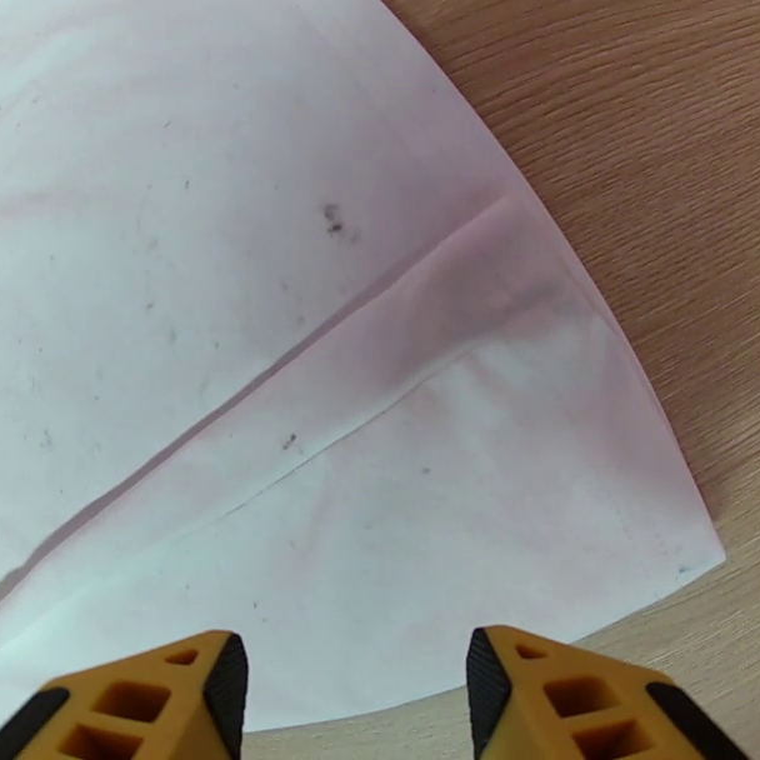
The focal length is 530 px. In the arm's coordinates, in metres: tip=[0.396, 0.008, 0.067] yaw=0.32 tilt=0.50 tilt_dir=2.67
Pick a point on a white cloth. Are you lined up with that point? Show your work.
White cloth: pixel (219, 336)
Spot straight below the gripper: (436, 540)
Gap right in the picture ≈ -0.068 m
Gap up in the picture ≈ 0.057 m
Picture right, in the arm's axes = (cos(yaw), sin(yaw)) = (cos(0.32), sin(0.32)) = (0.949, 0.315)
Picture up, in the arm's axes = (-sin(yaw), cos(yaw)) = (-0.315, 0.949)
Move = gap right × picture right + gap up × picture up = -0.068 × (0.949, 0.315) + 0.057 × (-0.315, 0.949) = (-0.082, 0.033) m
Target = tip + move = (0.396, 0.008) + (-0.082, 0.033) = (0.314, 0.041) m
Distance to move = √((-0.082)² + 0.033²) = 0.088 m
Lined up (within 0.02 m)? 0.088 ≥ 0.02, so no
